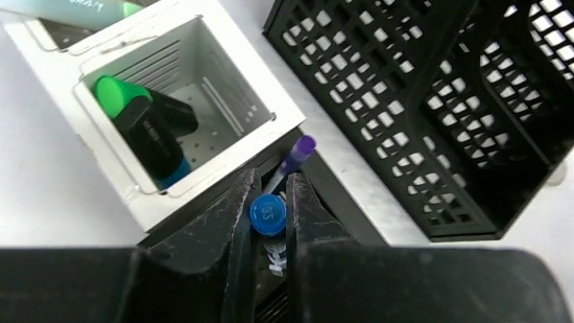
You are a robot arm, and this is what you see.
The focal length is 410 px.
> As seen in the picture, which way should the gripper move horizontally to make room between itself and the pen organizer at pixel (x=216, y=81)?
right
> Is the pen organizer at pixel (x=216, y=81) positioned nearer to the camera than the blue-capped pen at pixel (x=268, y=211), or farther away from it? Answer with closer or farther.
farther
